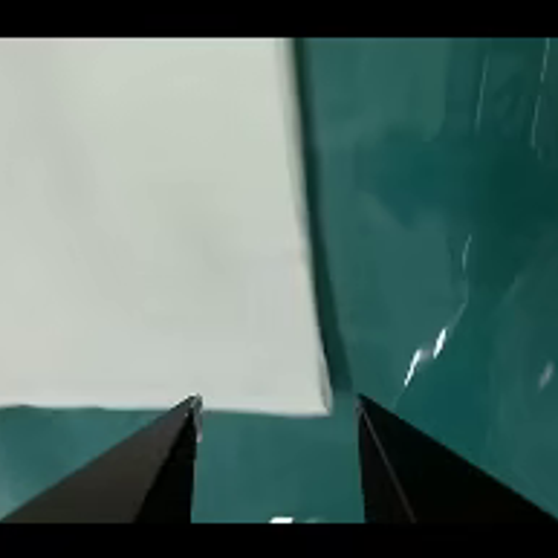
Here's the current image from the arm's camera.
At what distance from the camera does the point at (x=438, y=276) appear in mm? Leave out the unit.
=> 267
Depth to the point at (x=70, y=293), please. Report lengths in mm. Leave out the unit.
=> 304
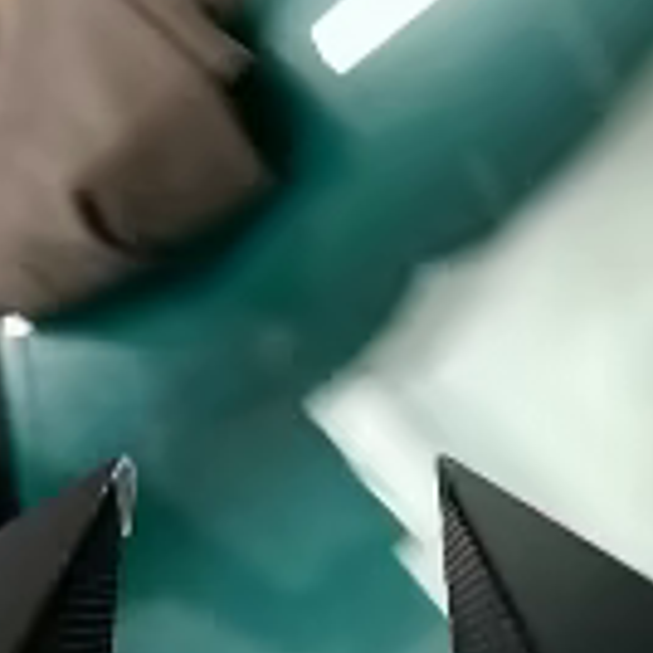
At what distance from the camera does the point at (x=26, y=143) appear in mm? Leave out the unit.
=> 472
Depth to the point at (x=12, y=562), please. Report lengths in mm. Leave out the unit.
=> 122
